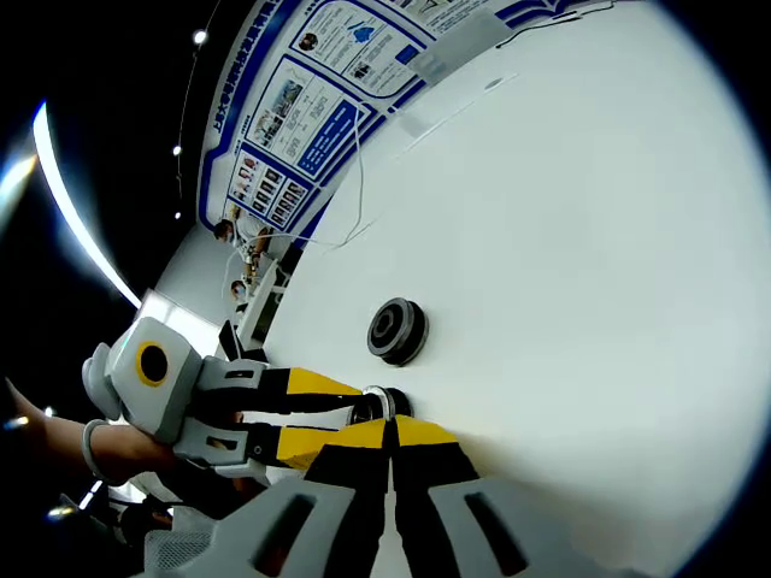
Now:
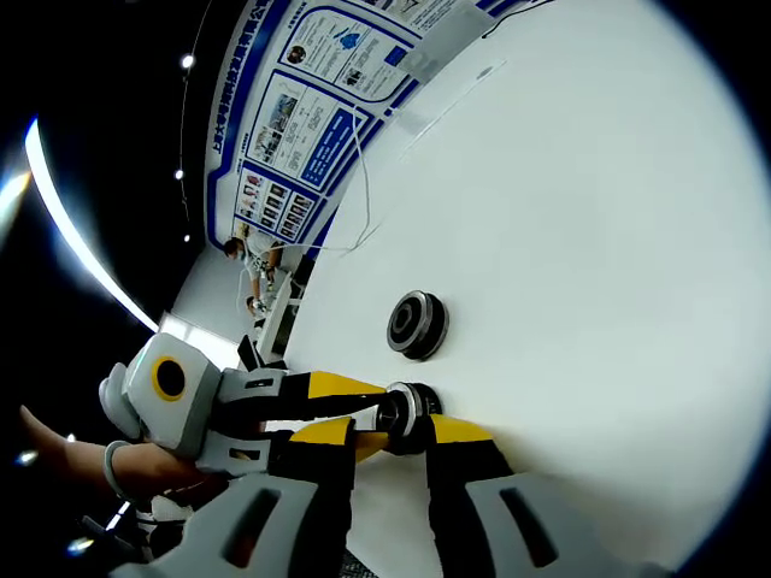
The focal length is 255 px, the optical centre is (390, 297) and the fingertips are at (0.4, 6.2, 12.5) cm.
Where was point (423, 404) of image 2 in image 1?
[395, 408]
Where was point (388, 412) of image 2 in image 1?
[363, 414]
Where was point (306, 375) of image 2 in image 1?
[286, 370]
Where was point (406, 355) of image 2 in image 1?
[385, 360]
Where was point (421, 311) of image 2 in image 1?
[402, 318]
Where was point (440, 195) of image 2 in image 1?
[432, 204]
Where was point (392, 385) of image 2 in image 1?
[368, 388]
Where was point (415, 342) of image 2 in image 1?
[394, 348]
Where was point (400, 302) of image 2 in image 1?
[382, 308]
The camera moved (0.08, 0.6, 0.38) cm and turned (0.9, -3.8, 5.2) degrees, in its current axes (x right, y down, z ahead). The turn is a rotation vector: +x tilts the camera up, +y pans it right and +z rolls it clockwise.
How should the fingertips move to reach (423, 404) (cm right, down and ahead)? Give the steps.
Match in image 1: (395, 408)
Lens distortion: small
With the camera's turn undone = (395, 408) rotated by (-0.9, 3.8, -5.2) degrees = (422, 412)
Parallax in y = 412 - 404 = 8 px, too small to triangulate
Depth by eye ≈ 12.4 cm
Right of the camera ≈ 1.7 cm
Down from the camera ≈ 5.6 cm
From the fingertips = (right, down, depth) - fingertips = (1.7, 5.6, 12.4) - (0.4, 6.2, 12.5) = (1.3, -0.6, -0.1) cm
Between the fingers? yes
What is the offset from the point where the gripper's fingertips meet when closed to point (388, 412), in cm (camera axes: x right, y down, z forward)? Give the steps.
Match in image 1: (363, 414)
Lens distortion: small
With the camera's turn undone = (363, 414) rotated by (-0.9, 3.8, -5.2) degrees = (391, 420)
Parallax in y = 420 - 412 = 8 px, too small to triangulate
Depth by eye ≈ 13.3 cm
Right of the camera ≈ -0.1 cm
Down from the camera ≈ 6.4 cm
From the fingertips = (right, down, depth) - fingertips = (-0.1, 6.4, 13.3) - (0.4, 6.2, 12.5) = (-0.5, 0.2, 0.8) cm
Between the fingers? maybe
